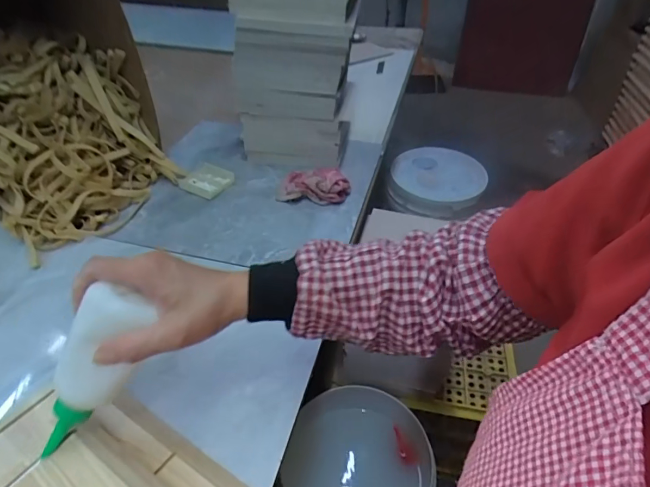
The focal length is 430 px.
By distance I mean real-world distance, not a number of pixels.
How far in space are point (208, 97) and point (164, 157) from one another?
59.3cm

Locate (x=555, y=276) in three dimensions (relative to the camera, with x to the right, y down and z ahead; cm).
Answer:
(14.3, 2.0, 26.5)

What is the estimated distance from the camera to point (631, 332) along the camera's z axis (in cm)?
18.4

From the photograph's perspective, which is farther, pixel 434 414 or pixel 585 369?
pixel 434 414

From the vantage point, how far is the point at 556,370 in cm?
21.3

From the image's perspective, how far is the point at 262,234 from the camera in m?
0.652

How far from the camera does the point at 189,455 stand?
392 mm

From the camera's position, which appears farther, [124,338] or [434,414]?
[434,414]

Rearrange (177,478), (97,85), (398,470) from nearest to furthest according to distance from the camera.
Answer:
(177,478) < (97,85) < (398,470)

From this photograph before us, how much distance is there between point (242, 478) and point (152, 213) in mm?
445

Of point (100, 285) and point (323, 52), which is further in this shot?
point (323, 52)

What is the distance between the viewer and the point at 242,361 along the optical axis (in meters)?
0.478

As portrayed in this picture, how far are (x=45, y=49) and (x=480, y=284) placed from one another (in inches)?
31.37

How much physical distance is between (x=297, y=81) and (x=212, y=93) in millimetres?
659

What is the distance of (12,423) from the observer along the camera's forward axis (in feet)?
1.329

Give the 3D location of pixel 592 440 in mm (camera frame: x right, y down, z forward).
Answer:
(112, 82, 179)

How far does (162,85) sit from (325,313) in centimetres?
114.0

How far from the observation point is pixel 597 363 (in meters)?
0.193

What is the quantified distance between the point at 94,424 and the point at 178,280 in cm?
16.7

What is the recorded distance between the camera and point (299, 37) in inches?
24.99

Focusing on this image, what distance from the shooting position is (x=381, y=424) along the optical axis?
0.822m

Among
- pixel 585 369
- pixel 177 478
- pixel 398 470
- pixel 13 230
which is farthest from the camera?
pixel 398 470

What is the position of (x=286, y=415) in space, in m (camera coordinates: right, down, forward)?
(-0.039, 0.174, 0.431)
